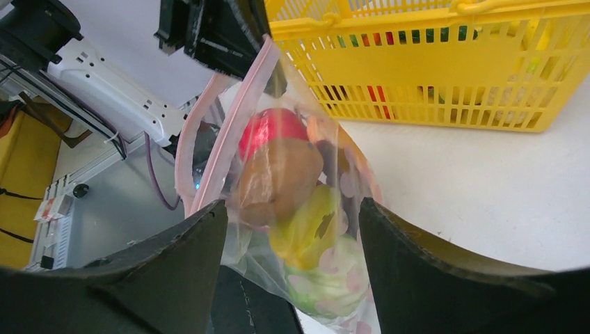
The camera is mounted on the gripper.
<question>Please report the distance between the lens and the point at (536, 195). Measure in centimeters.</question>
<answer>About 39.4 cm from the camera.</answer>
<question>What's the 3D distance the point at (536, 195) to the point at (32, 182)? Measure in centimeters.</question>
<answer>~327.0 cm</answer>
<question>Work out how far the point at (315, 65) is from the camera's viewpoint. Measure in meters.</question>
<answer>The camera is 0.464 m from the point at (315, 65).</answer>
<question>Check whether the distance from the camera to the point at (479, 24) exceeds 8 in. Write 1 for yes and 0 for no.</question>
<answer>1</answer>
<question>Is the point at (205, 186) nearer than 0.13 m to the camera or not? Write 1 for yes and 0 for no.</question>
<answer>0</answer>
